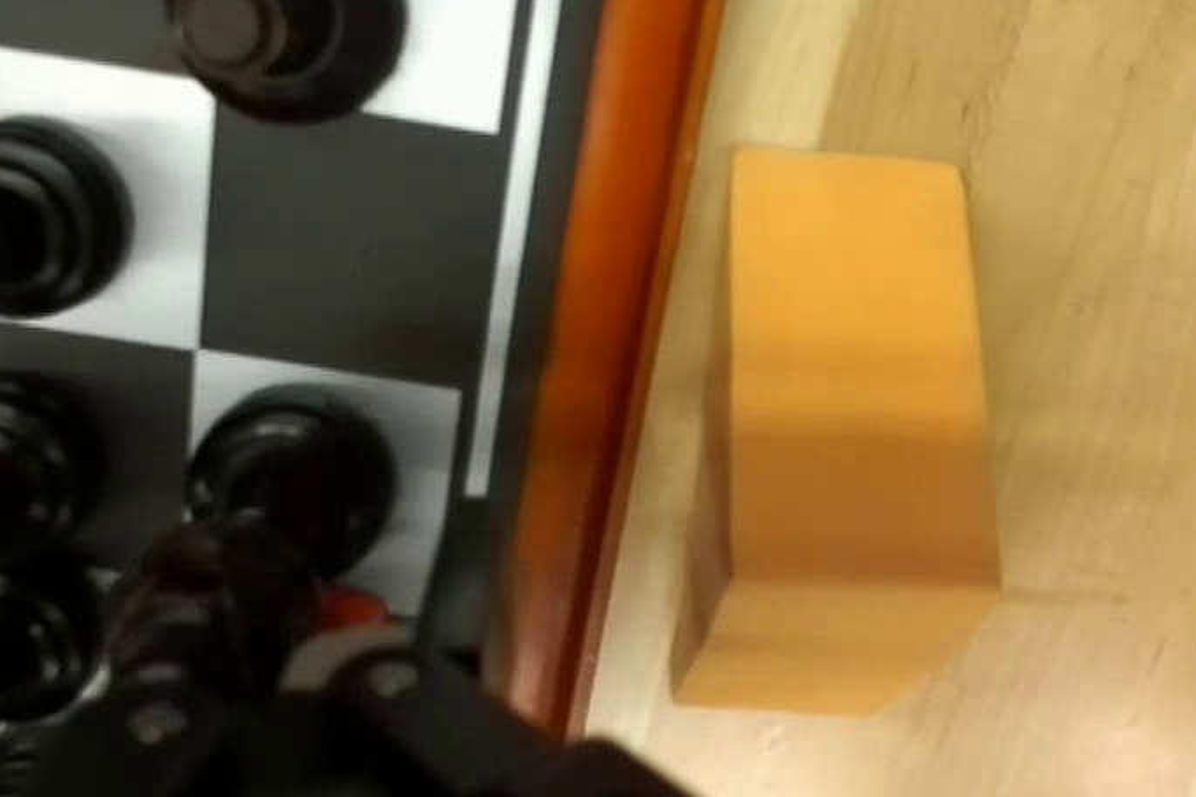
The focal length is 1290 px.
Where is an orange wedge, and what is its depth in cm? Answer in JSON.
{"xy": [859, 388], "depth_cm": 18.4}
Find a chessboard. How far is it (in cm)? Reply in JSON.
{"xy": [348, 244], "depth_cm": 19.1}
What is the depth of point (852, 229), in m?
0.20
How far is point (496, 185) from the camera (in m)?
0.19
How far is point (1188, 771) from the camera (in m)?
0.25
